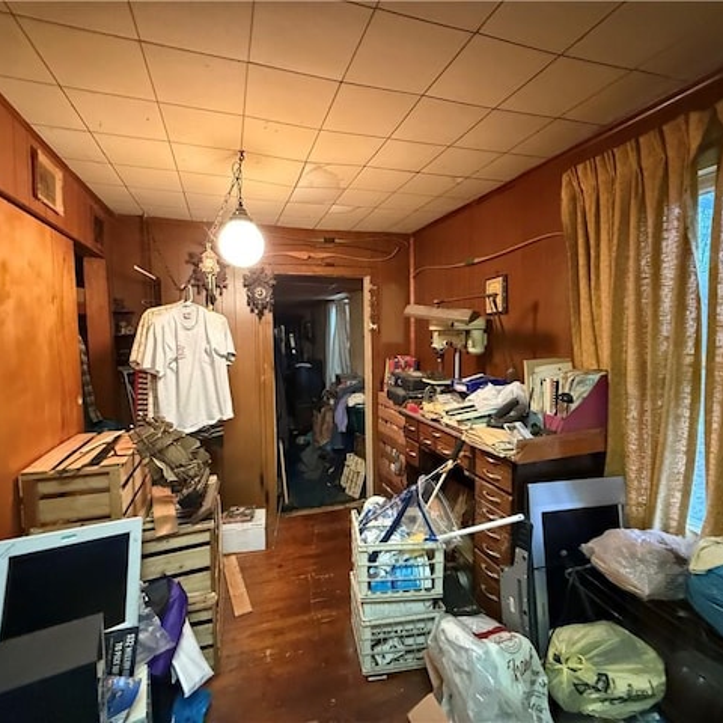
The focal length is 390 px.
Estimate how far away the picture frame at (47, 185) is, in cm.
189.8
